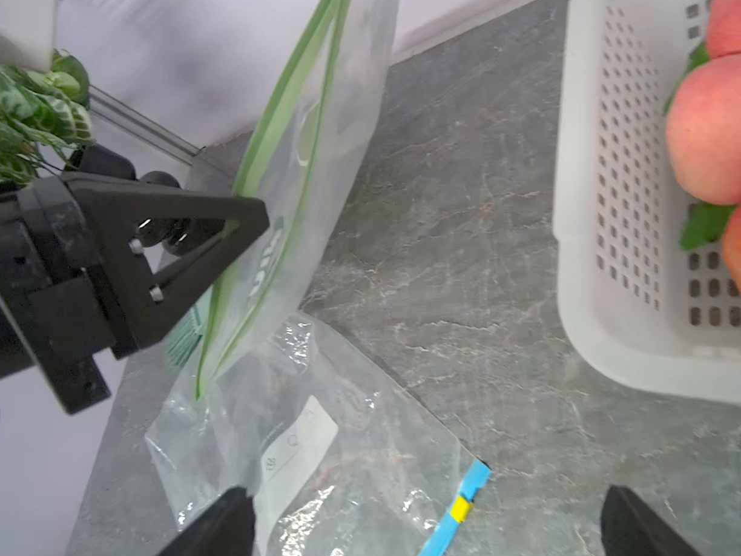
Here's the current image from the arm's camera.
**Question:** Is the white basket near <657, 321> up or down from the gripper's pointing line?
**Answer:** down

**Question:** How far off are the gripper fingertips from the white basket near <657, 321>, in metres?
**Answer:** 0.193

